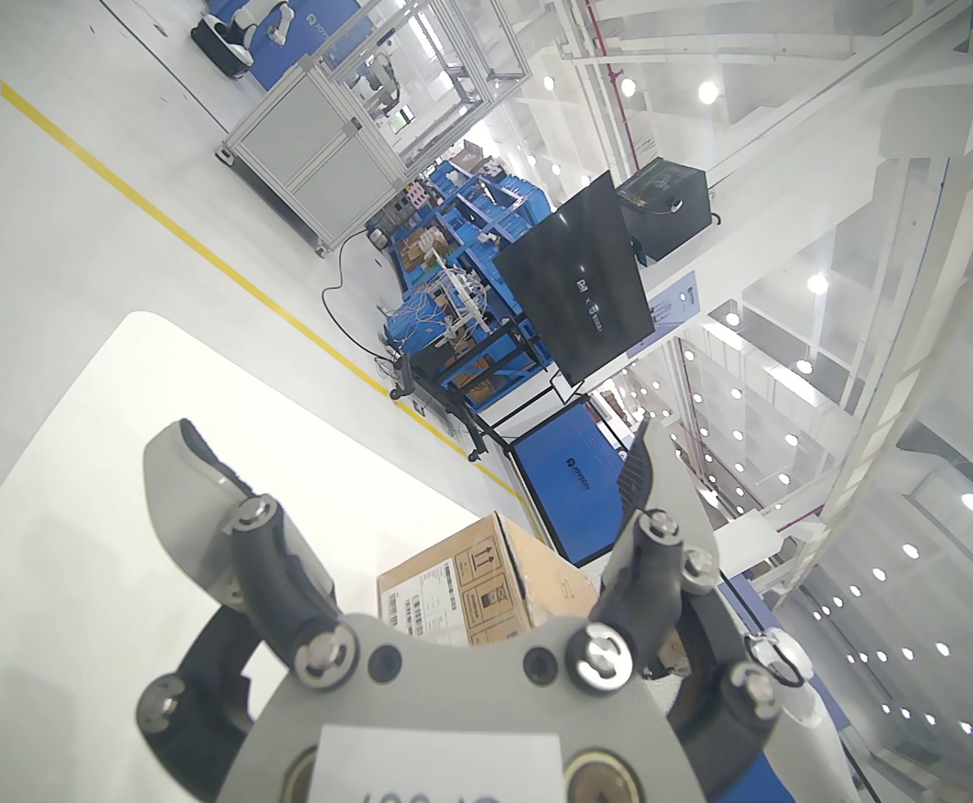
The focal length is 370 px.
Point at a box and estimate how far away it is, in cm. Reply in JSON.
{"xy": [488, 584], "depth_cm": 33.1}
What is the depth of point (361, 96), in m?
2.541
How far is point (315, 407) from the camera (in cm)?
165.3
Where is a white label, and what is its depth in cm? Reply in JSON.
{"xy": [423, 606], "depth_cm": 35.6}
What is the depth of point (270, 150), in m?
2.401
